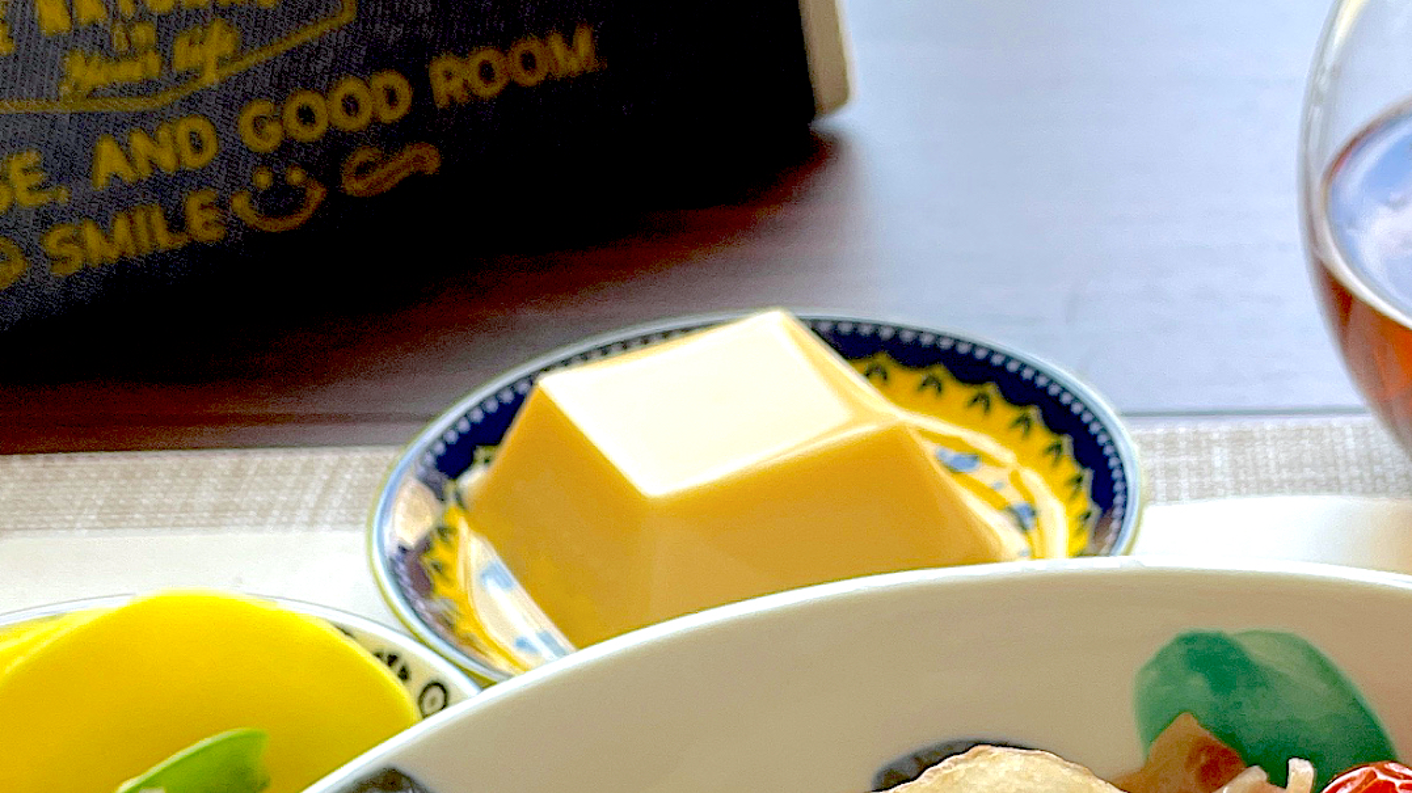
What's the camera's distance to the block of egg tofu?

I'd say 40.9 centimetres.

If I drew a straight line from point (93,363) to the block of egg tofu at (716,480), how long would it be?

I'd say 13.8 centimetres.

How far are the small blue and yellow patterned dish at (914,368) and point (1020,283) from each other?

Looks like 6.0 centimetres.

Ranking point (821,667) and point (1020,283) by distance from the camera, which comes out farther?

That would be point (1020,283).

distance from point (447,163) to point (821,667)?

About 23.5 centimetres apart.

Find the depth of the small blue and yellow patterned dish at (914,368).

I'd estimate 46.6 centimetres.

